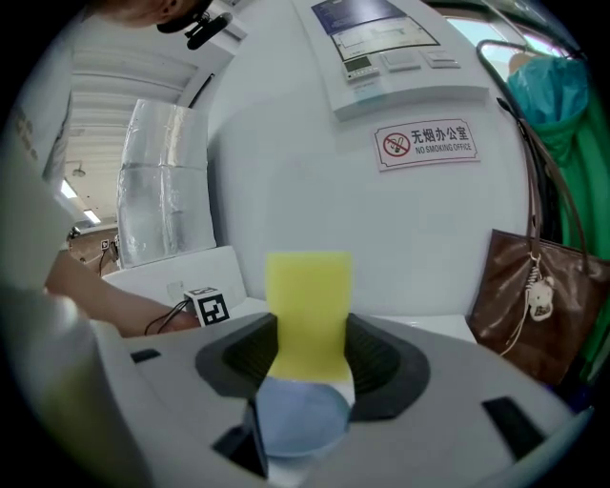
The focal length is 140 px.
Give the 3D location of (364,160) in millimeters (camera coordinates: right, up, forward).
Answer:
(138, 207, 319)

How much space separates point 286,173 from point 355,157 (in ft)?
0.707

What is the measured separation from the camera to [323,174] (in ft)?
1.232

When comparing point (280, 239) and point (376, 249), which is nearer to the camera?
point (376, 249)

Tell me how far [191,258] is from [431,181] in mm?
728

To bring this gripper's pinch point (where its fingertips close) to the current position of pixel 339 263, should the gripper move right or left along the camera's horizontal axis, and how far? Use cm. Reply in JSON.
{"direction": "right", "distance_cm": 2.9}

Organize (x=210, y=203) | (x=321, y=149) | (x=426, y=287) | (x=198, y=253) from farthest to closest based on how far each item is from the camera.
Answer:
1. (x=210, y=203)
2. (x=198, y=253)
3. (x=321, y=149)
4. (x=426, y=287)

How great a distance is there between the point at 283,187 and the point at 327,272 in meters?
0.406

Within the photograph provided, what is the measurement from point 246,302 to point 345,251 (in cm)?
42.7

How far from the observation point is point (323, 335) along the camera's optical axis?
0.096m

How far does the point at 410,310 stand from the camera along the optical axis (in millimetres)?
300

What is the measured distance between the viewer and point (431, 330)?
0.757 ft

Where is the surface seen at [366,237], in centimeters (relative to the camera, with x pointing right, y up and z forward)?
(14.2, 1.3, 34.5)

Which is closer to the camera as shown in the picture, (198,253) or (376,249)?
(376,249)

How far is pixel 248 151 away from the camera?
19.56 inches

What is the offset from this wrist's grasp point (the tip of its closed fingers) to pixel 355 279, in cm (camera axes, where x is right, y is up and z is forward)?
(13.2, -4.5, 26.3)

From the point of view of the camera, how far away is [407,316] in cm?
29.3

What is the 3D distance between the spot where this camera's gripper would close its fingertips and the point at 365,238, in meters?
0.289

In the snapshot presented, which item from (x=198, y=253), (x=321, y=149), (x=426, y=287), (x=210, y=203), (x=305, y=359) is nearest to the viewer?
(x=305, y=359)

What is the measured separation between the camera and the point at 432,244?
0.883ft

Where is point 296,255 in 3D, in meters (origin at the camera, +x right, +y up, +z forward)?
(-0.009, -0.009, 0.106)

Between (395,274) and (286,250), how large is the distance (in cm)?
32.5

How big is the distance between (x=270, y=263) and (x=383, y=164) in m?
0.350

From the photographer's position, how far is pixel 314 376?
0.319 feet

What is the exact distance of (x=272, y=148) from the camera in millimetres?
443

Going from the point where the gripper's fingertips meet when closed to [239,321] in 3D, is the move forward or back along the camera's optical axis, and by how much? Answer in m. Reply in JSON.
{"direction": "back", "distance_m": 0.023}

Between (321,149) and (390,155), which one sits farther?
(321,149)
